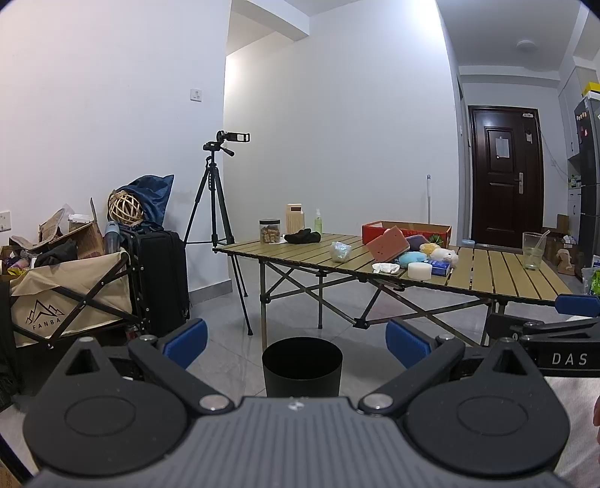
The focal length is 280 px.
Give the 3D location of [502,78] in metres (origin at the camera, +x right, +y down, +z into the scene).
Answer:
(3.009, -2.533, 2.640)

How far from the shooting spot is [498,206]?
3282 millimetres

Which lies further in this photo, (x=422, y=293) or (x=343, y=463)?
(x=422, y=293)

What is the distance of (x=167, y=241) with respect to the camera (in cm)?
118.8

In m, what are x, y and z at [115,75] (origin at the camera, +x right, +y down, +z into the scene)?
(-1.022, -0.997, 1.090)

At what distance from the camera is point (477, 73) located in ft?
9.196

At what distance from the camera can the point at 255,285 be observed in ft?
7.003

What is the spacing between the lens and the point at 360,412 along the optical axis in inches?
2.25

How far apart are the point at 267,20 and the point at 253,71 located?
0.920m

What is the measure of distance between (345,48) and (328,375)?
2.706 metres

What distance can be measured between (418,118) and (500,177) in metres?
2.376

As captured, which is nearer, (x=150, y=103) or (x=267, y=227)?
(x=267, y=227)

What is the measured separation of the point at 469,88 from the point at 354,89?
8.377 ft

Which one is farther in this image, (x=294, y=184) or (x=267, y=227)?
(x=294, y=184)

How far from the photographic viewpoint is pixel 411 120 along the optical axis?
6.338 ft

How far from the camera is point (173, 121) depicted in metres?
1.466

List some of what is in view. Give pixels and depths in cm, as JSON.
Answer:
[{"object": "grey tiled floor", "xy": [233, 360], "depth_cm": 113.4}]

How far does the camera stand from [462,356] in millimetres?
81
